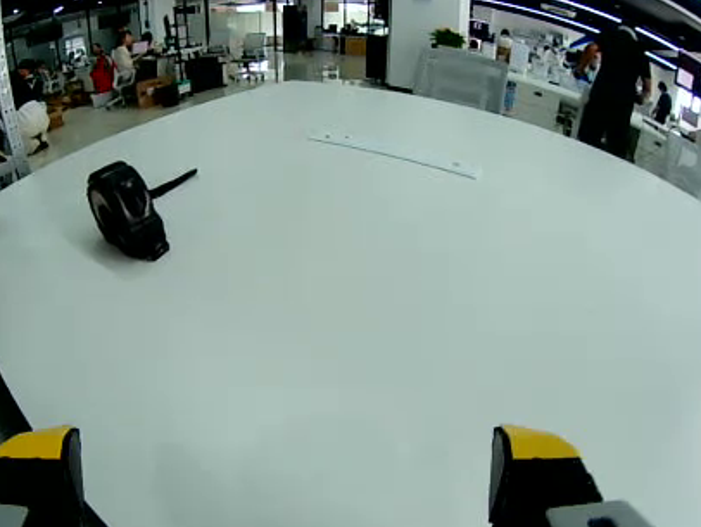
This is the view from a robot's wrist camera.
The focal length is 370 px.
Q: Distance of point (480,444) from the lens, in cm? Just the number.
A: 19.9
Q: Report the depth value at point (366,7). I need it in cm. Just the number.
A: 505.4
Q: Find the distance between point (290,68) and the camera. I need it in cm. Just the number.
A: 495.5
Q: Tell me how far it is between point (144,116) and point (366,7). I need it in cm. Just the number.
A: 411.5
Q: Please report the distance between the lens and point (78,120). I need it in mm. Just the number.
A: 3410
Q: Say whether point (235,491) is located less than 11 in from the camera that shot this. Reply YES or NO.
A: YES
